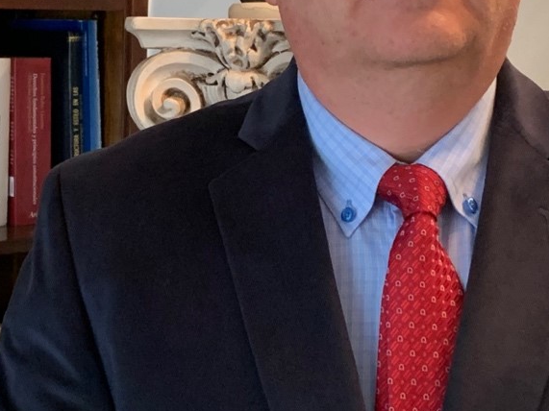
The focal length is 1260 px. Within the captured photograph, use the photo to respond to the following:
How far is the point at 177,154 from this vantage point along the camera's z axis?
1260 millimetres

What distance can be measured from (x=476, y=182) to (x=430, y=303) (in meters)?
0.15

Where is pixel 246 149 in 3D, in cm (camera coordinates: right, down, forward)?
(-3, -6, 125)

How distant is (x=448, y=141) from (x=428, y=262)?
13 centimetres

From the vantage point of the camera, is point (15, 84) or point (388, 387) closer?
point (388, 387)

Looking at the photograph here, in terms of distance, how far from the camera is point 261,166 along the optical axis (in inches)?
47.5

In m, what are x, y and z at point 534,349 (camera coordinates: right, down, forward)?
(0.22, 0.12, 1.10)

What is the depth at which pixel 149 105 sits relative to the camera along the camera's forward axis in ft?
5.96

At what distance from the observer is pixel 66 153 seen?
2374mm

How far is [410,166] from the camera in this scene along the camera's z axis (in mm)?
1174

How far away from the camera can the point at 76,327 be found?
1180 mm

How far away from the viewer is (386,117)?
46.7 inches

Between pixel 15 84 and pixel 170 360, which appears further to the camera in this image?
pixel 15 84

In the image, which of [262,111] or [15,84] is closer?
[262,111]

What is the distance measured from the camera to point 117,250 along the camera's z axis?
1.19 metres

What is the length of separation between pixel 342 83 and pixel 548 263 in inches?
9.8

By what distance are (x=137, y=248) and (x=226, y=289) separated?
98 millimetres

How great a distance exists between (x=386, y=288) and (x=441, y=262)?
6 centimetres

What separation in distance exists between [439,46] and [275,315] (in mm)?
280

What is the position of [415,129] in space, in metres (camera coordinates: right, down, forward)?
(0.13, -0.07, 1.19)

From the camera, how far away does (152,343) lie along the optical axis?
115cm
